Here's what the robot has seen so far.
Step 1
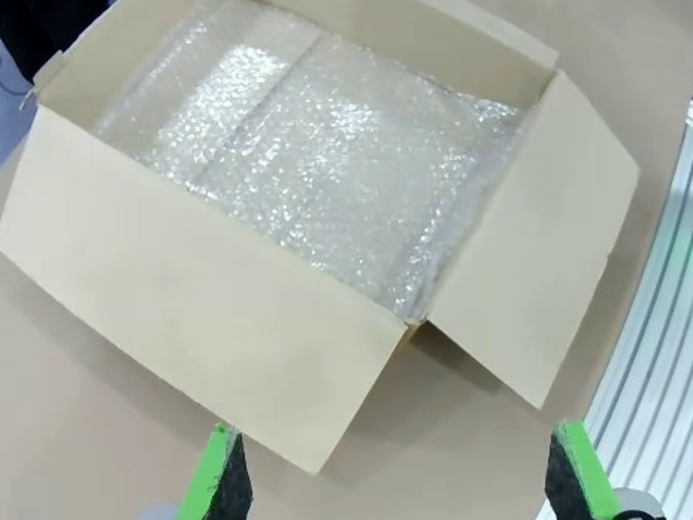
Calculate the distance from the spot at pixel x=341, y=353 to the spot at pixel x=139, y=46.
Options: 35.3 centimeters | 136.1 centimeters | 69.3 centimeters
35.3 centimeters
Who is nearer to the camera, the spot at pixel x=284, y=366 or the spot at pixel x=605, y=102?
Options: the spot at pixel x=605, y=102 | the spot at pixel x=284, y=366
the spot at pixel x=284, y=366
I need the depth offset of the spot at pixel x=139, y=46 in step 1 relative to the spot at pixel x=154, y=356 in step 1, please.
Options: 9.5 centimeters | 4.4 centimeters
9.5 centimeters
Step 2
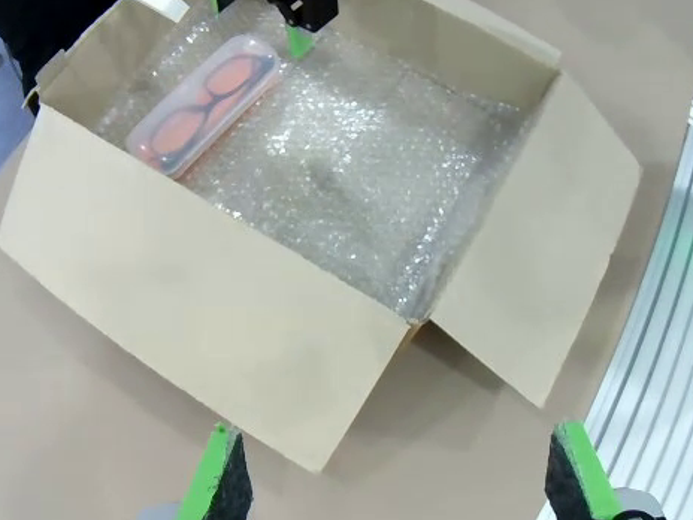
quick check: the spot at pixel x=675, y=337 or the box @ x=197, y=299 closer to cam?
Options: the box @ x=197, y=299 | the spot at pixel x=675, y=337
the box @ x=197, y=299
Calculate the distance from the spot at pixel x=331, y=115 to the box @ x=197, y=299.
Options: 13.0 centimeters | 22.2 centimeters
22.2 centimeters
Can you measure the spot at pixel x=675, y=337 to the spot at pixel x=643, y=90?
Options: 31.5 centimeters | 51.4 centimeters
31.5 centimeters
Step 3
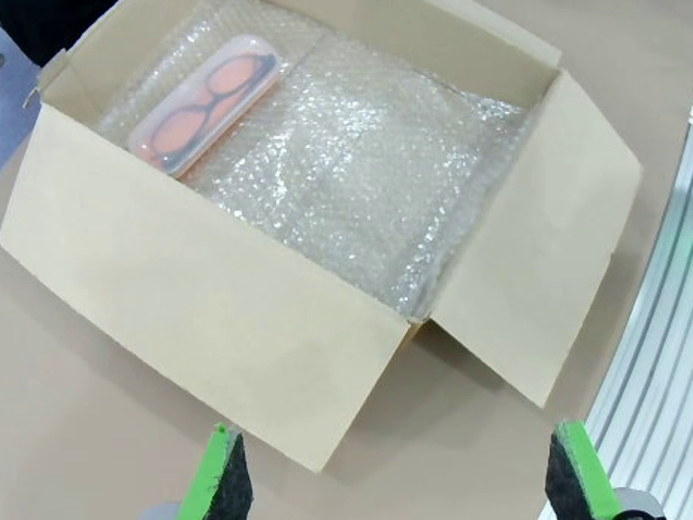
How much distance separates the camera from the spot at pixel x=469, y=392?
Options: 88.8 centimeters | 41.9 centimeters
41.9 centimeters
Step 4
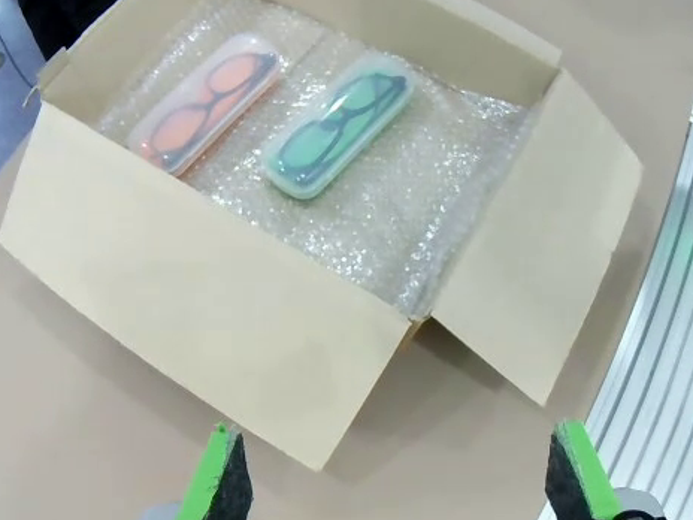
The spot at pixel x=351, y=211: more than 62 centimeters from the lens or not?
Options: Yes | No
No
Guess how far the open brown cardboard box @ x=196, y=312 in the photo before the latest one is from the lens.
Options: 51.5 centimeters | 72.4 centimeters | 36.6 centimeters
36.6 centimeters
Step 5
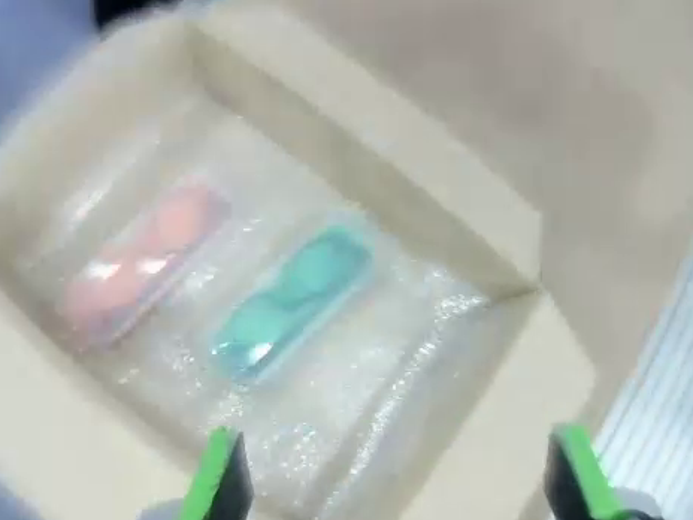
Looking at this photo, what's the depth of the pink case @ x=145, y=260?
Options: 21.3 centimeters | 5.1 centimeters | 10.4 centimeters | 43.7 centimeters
43.7 centimeters
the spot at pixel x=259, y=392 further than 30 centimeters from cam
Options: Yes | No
Yes
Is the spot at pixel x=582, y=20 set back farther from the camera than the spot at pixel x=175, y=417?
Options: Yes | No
Yes
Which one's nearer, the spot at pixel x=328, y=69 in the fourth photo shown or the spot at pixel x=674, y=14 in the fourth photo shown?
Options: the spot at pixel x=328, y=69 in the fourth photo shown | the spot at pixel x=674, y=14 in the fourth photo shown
the spot at pixel x=328, y=69 in the fourth photo shown
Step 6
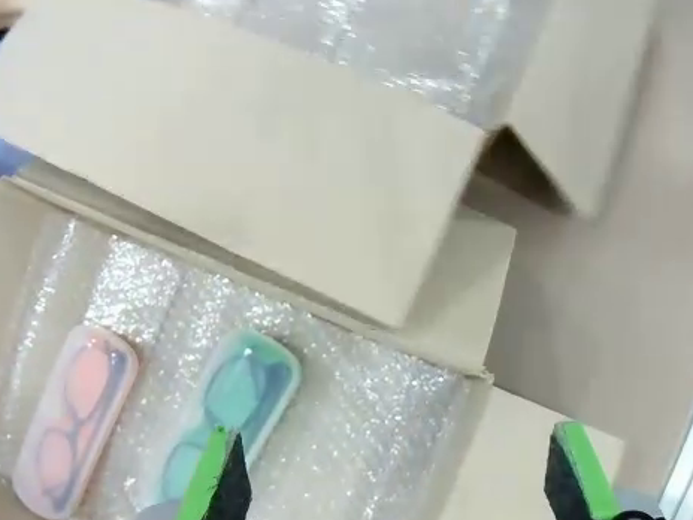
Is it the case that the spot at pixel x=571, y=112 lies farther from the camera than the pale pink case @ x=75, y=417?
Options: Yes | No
No
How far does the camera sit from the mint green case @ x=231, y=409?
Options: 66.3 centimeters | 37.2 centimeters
37.2 centimeters
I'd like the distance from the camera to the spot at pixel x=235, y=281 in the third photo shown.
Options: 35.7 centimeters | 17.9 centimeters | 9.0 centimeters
35.7 centimeters
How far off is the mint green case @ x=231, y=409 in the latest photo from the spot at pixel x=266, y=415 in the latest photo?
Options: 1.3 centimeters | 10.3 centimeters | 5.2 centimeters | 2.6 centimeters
2.6 centimeters
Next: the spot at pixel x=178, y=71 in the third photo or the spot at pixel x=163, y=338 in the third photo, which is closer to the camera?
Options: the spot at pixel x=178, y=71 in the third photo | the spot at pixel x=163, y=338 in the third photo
the spot at pixel x=163, y=338 in the third photo
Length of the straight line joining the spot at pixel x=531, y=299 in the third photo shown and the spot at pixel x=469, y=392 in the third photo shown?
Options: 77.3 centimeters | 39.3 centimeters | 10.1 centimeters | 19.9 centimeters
10.1 centimeters
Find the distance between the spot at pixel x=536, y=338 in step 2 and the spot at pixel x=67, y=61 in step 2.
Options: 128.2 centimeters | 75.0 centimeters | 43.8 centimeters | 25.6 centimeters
43.8 centimeters
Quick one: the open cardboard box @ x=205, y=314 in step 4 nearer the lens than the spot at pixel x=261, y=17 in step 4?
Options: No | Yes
Yes
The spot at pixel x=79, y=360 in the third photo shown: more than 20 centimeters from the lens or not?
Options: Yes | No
Yes
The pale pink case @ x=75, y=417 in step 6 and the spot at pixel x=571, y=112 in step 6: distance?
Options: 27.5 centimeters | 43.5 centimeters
43.5 centimeters
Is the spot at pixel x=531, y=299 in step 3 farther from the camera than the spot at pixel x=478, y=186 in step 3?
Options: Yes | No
No
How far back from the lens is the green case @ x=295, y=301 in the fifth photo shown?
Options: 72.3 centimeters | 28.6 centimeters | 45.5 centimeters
45.5 centimeters
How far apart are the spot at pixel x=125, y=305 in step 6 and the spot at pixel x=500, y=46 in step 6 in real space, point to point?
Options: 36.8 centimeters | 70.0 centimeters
36.8 centimeters
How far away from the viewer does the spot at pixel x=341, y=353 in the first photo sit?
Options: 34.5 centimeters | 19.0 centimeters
34.5 centimeters
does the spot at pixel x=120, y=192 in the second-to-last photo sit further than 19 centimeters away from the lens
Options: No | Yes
Yes
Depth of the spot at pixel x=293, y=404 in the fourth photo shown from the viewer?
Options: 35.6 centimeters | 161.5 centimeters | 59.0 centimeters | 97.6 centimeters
35.6 centimeters
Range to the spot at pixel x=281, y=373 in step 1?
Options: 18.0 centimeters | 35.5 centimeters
35.5 centimeters
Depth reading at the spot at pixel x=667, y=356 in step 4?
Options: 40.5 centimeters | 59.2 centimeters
59.2 centimeters
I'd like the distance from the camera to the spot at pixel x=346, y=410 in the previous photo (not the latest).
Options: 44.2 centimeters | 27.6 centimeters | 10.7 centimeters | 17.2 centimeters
44.2 centimeters
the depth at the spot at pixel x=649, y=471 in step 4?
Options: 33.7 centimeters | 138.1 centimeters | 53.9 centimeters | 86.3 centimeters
53.9 centimeters
